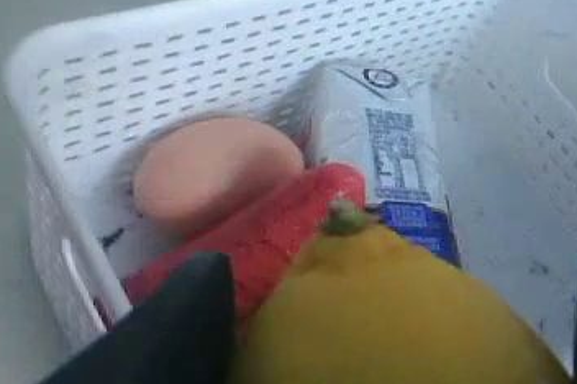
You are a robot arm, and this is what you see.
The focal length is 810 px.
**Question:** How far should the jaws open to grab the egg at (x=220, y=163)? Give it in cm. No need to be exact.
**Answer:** In reality, the egg at (x=220, y=163) is 3 centimeters wide.

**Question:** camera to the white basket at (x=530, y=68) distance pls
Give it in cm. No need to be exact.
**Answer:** The camera is separated from the white basket at (x=530, y=68) by 34 centimeters.

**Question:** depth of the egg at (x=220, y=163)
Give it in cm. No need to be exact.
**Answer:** The distance from the camera to the egg at (x=220, y=163) is 26 centimeters.

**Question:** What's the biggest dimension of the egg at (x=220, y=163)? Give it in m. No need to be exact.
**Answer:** In real life, the egg at (x=220, y=163) is about 0.05 meters long.

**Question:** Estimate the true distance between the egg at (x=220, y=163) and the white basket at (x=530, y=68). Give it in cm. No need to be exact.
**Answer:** The actual distance between the egg at (x=220, y=163) and the white basket at (x=530, y=68) is close to 14 centimeters.

